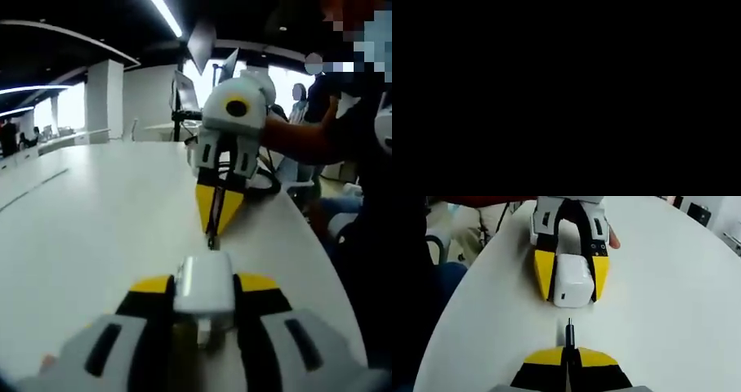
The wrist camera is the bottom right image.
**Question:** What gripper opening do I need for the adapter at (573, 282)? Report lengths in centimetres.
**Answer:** 3.7 centimetres, roughly.

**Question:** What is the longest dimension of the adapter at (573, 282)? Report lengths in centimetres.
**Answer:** Roughly 5.6 centimetres at its longest.

